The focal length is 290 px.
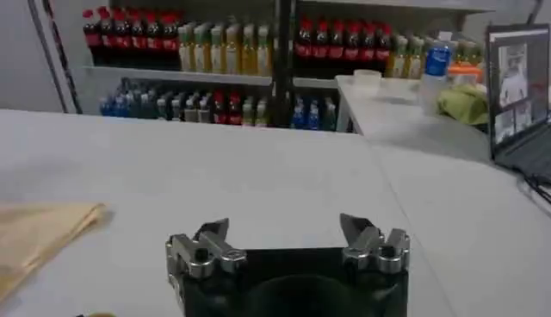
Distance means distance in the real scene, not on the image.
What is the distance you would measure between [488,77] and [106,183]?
0.706 metres

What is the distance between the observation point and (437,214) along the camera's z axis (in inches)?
16.45

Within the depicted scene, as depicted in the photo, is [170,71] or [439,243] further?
[170,71]

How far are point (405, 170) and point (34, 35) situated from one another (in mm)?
2436

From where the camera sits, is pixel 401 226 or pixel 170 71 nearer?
pixel 401 226

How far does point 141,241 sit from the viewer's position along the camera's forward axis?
1.122ft

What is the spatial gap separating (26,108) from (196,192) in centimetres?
248.5

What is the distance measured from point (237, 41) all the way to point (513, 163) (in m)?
1.132

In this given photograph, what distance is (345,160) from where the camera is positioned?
21.40 inches

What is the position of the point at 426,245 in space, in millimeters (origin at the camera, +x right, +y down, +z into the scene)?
(189, 103, 362)

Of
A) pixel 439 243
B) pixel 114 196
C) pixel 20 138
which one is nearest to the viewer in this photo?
pixel 439 243

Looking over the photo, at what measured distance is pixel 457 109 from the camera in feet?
2.489

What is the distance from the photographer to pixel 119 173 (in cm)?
46.4

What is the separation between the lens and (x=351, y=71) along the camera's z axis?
4.387 feet

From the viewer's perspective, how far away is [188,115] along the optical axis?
1.426m

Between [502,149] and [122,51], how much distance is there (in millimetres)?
1483

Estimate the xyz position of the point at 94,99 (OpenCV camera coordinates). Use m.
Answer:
(-1.068, -0.372, 1.633)

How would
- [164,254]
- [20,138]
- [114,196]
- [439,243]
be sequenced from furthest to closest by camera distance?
[20,138]
[114,196]
[439,243]
[164,254]

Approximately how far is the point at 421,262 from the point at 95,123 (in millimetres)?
678

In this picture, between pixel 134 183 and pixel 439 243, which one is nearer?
pixel 439 243

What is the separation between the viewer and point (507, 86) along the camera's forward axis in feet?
1.917

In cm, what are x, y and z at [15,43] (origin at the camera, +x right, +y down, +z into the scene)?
(-176.1, -80.5, 189.5)

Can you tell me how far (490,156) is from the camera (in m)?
0.566
